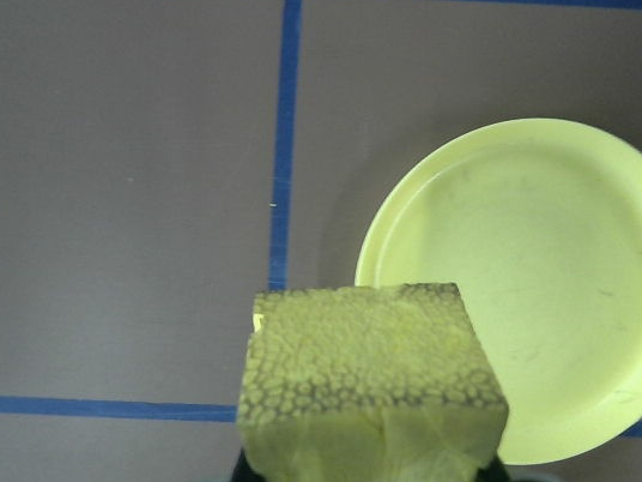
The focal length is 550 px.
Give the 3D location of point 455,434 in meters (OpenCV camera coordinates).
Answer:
(0.028, 0.041, 0.117)

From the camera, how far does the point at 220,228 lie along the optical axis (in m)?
0.306

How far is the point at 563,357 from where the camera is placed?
310mm

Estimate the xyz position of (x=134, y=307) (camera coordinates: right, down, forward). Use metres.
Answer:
(-0.104, 0.037, 0.310)

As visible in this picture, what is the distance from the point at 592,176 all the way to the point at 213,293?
0.215 meters

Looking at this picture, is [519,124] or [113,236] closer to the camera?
[519,124]

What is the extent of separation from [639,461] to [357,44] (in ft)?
0.940

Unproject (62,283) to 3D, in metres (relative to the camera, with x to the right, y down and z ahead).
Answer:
(-0.144, 0.024, 0.309)

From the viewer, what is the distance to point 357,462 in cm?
11.8

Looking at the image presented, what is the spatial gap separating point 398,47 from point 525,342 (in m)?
0.176

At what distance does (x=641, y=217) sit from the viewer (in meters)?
0.300

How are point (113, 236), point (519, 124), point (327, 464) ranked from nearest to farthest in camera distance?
point (327, 464)
point (519, 124)
point (113, 236)

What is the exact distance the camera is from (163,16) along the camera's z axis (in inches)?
11.58

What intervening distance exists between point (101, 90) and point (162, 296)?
0.117 metres

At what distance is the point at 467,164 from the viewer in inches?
11.57

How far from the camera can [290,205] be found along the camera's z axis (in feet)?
1.000

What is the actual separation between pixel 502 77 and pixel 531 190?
0.206 feet

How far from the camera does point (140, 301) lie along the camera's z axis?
31.0 centimetres

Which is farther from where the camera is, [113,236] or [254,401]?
[113,236]

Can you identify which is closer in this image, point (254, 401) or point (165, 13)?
point (254, 401)

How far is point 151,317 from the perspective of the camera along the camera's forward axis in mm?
311

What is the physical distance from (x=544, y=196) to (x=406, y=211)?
0.251 feet

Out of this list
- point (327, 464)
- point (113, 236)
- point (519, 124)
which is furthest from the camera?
point (113, 236)
